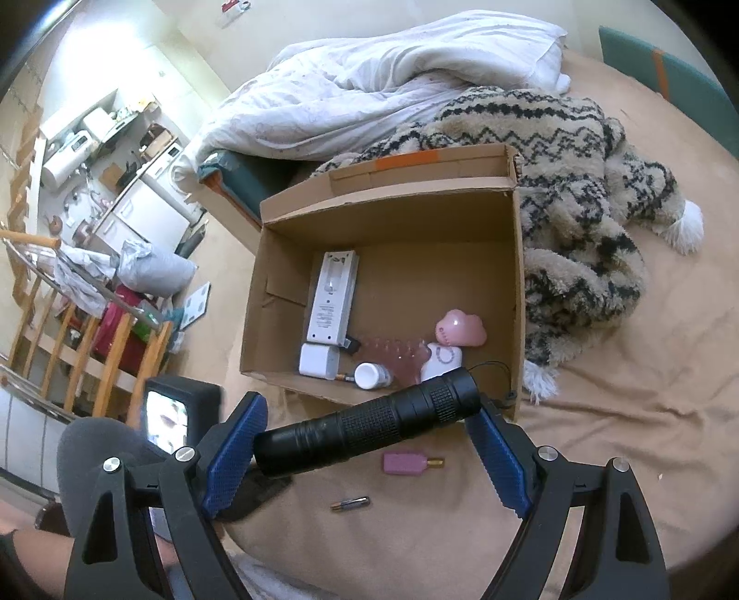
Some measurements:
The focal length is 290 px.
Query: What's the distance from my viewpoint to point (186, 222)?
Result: 231.8 cm
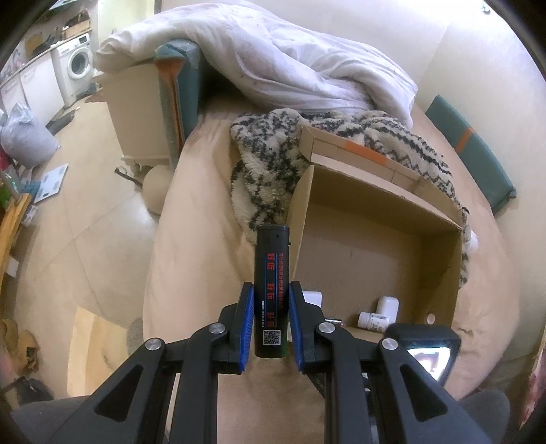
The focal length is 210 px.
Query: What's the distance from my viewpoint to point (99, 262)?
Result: 65.6 cm
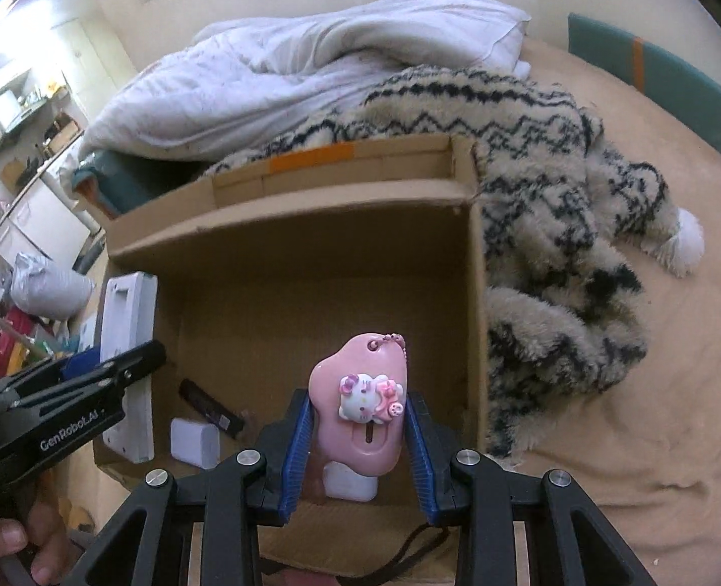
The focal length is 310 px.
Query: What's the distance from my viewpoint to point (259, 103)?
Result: 43.1 cm
